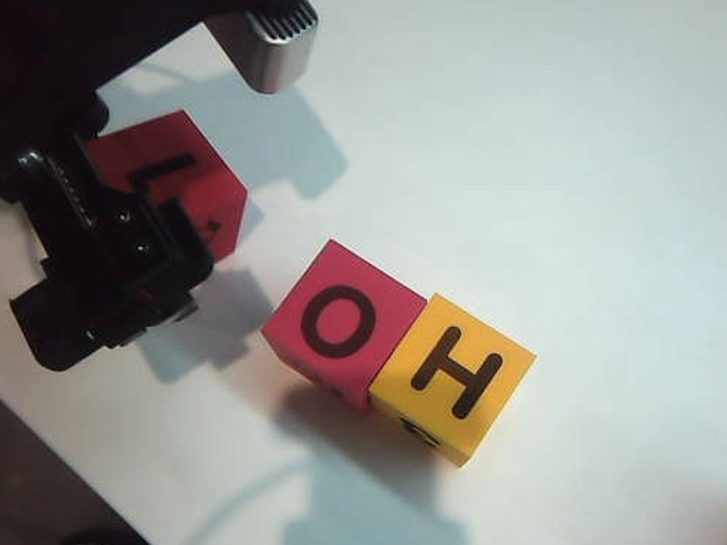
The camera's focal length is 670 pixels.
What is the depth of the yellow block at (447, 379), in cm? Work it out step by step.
Actual span ≈ 5.3 cm
Edges: (413, 431), (485, 324)
Span in the image = √((485 − 413)² + (431 − 324)²) = 129 px
Depth = focal length × actual span ÷ span in the image = 670 × 5.3 ÷ 129 = 27.5 cm
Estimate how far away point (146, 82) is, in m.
0.368
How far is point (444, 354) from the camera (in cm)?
27.3
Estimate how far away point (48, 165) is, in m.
0.185
